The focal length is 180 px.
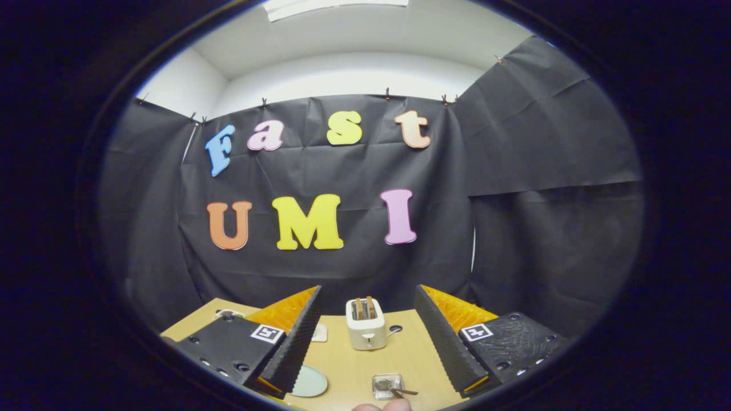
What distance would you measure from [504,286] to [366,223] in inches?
30.63

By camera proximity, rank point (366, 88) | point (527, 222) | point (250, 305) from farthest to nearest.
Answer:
point (366, 88) > point (250, 305) > point (527, 222)

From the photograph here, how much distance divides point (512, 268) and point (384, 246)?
25.46 inches

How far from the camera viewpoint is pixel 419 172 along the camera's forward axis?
94.1cm

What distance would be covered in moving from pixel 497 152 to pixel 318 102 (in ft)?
3.599

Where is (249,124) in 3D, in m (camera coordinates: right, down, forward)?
(-0.790, -0.634, 0.877)

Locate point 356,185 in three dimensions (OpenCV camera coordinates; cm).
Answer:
(-7.2, -14.1, 93.3)

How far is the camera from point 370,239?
2.954 feet

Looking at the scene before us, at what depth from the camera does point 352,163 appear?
3.101 ft

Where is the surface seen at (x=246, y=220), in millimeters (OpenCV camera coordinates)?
(-677, 71, 840)

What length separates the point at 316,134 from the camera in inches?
36.65

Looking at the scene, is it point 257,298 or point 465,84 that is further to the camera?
point 465,84

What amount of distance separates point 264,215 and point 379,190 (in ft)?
2.074

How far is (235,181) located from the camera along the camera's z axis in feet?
2.777

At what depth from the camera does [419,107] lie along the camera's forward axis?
1021 mm

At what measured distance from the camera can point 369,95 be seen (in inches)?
39.55

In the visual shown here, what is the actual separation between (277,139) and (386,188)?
71.3 centimetres

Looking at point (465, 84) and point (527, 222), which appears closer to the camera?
point (527, 222)

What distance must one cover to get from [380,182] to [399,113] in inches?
22.34

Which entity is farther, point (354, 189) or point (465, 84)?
point (465, 84)

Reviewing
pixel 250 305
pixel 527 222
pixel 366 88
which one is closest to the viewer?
pixel 527 222

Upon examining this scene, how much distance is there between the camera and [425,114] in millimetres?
1015

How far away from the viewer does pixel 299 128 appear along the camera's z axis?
92.2 centimetres
